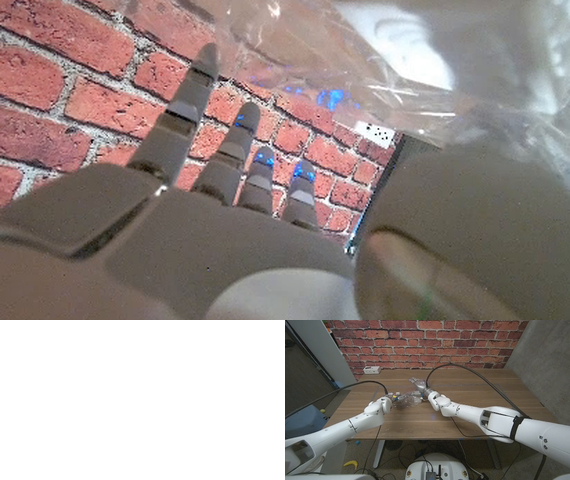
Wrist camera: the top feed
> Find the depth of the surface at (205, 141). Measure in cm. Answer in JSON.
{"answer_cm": 54.2}
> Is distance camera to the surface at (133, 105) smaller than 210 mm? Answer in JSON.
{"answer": false}
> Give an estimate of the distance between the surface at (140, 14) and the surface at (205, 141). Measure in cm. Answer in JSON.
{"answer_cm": 21.2}
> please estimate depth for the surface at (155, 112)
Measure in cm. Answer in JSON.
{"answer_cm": 47.2}
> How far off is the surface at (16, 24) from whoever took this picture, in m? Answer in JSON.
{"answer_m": 0.342}
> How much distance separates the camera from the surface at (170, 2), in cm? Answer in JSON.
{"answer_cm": 42.5}
